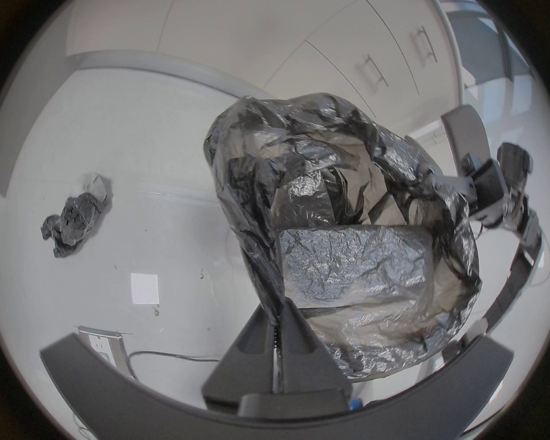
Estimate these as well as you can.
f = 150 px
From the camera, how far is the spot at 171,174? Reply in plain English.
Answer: The spot at 171,174 appears at a camera distance of 0.305 m.
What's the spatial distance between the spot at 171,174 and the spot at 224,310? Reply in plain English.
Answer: The estimated distance from the spot at 224,310 to the spot at 171,174 is 0.355 m.
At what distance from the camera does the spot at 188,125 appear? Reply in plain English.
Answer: The spot at 188,125 is at a depth of 0.343 m.
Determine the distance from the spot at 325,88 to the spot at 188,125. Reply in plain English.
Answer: A straight line from the spot at 325,88 to the spot at 188,125 would be 0.472 m long.
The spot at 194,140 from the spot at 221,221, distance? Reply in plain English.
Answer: Measured in 3D, the distance from the spot at 194,140 to the spot at 221,221 is 0.240 m.
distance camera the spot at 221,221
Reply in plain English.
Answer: The spot at 221,221 lies at roughly 0.366 m from the camera.
